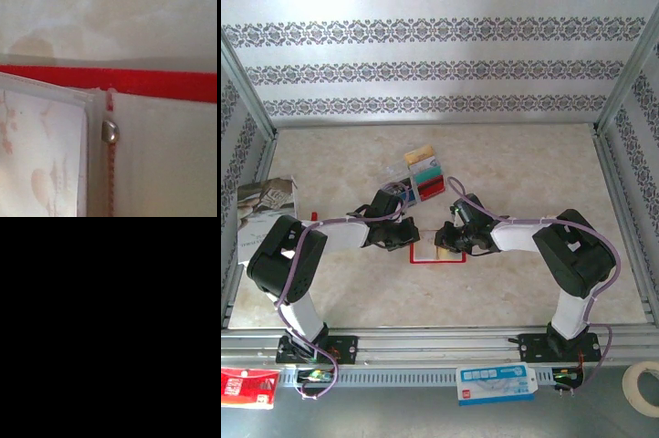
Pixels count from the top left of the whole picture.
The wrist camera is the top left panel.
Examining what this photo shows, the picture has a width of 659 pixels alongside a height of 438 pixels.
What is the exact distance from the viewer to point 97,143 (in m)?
0.09

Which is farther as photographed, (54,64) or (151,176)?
(54,64)

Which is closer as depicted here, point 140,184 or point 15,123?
point 140,184

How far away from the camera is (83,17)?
0.09 metres

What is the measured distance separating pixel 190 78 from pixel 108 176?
0.04m

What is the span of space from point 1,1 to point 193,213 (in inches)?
3.65

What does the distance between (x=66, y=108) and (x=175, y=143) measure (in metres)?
0.03

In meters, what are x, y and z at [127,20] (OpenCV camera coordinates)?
(0.005, -0.022, 0.082)

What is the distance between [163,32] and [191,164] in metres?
0.03

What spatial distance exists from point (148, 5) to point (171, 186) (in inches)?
1.70

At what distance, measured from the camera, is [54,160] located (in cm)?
9.5

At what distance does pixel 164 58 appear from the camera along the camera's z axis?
0.08 meters

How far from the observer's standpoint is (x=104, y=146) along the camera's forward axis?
87 millimetres

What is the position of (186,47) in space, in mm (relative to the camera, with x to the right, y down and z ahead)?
(17, -14, 74)

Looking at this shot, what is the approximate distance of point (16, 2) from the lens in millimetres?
107

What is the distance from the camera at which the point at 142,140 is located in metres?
0.08

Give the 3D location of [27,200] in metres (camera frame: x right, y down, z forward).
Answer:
(-0.028, 0.032, 0.109)

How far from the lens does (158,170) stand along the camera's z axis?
0.08 meters

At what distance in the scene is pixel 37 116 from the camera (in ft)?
0.32

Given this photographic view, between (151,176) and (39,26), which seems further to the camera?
(39,26)
